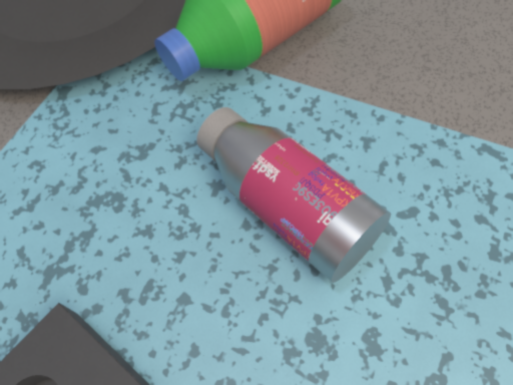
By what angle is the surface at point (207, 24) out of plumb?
45°

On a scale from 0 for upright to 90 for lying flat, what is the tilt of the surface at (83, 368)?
90°

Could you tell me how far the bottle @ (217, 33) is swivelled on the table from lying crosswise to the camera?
40°

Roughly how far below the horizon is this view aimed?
61°

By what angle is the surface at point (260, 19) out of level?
62°

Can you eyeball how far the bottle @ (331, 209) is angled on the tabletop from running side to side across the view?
46°

